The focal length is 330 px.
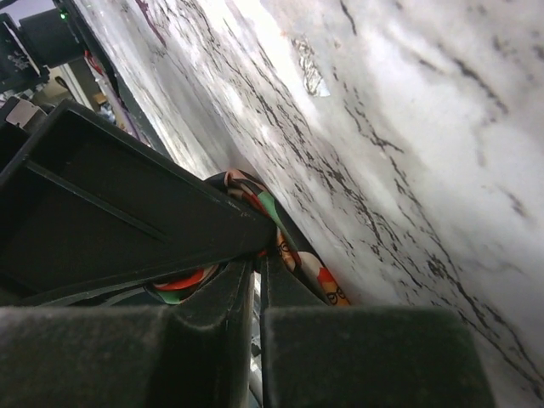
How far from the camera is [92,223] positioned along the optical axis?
11.0 cm

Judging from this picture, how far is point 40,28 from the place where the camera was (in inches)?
16.48

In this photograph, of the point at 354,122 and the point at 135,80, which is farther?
the point at 135,80

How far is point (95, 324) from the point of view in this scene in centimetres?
3.3

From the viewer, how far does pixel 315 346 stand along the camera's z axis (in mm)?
32

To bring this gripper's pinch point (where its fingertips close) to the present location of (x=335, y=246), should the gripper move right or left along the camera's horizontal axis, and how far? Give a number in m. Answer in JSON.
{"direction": "right", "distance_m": 0.023}

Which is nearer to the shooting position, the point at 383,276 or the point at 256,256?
the point at 383,276

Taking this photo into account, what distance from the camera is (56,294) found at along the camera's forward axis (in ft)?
0.325

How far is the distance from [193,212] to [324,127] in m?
0.066

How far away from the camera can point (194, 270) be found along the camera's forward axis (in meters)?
0.119

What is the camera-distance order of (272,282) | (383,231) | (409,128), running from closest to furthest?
1. (409,128)
2. (383,231)
3. (272,282)

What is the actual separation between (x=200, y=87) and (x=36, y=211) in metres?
0.071

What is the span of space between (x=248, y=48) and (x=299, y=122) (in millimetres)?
22

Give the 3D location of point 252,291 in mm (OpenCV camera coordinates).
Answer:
(-8, 30, 118)

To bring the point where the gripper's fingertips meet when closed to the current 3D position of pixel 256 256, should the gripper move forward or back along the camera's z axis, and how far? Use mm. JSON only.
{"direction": "back", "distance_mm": 25}

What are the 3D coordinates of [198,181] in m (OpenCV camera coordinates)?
(-0.027, -0.009, 0.119)

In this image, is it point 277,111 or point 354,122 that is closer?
point 354,122

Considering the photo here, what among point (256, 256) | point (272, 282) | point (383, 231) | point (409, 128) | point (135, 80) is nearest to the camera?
point (409, 128)

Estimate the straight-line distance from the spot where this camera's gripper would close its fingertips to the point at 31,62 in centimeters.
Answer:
46.0

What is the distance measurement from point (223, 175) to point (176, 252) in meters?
0.035

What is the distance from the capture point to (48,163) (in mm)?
105

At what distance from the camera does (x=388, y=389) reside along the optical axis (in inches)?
1.15

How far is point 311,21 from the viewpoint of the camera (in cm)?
5.4

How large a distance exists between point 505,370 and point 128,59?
0.279 m

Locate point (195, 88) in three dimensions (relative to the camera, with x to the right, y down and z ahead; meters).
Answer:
(-0.032, -0.047, 0.134)

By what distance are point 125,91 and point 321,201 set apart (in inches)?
15.47

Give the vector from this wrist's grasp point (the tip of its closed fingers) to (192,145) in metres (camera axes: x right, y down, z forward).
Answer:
(-0.044, -0.057, 0.056)
